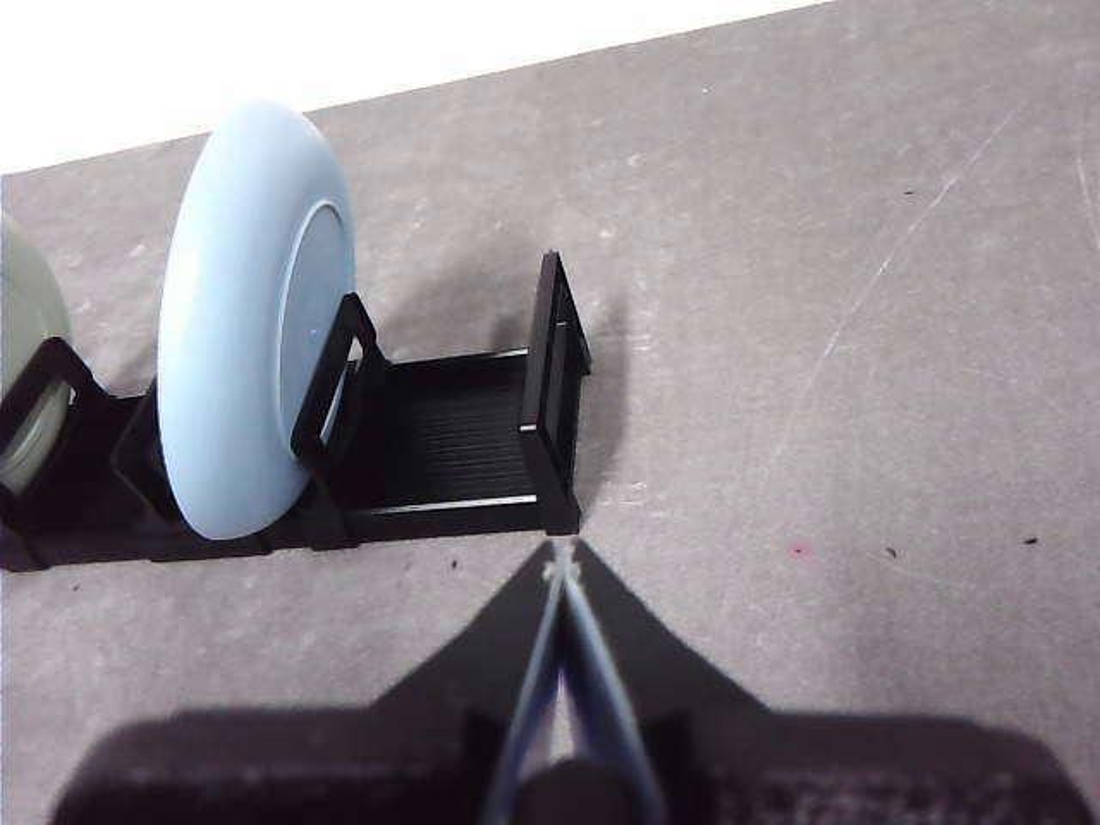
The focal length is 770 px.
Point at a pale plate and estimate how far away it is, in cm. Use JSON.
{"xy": [262, 256], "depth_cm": 28.7}
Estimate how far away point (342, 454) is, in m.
0.402
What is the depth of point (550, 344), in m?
0.357
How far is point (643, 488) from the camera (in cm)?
37.7
